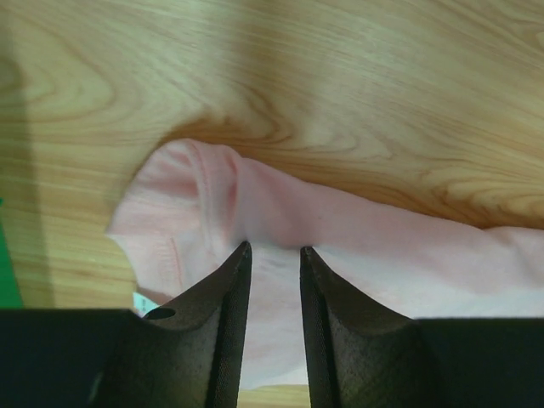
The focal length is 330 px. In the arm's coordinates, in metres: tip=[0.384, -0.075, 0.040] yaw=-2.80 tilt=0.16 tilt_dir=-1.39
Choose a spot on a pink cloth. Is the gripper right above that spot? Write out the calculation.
Pink cloth: at (199, 199)
Spot straight below the gripper: (274, 235)
Error right in the picture ≈ -0.034 m
Error up in the picture ≈ 0.017 m
Picture right, in the arm's axes = (cos(yaw), sin(yaw)) = (cos(-2.80), sin(-2.80)) = (-0.942, -0.335)
Picture up, in the arm's axes = (-sin(yaw), cos(yaw)) = (0.335, -0.942)
Move = error right * picture right + error up * picture up = -0.034 * (-0.942, -0.335) + 0.017 * (0.335, -0.942) = (0.038, -0.005) m
Goal = tip + move = (0.384, -0.075) + (0.038, -0.005) = (0.422, -0.080) m
Distance to move = sqrt(0.038^2 + (-0.005)^2) = 0.038 m
Lined up (within 0.02 m)? 0.038 >= 0.02, so no
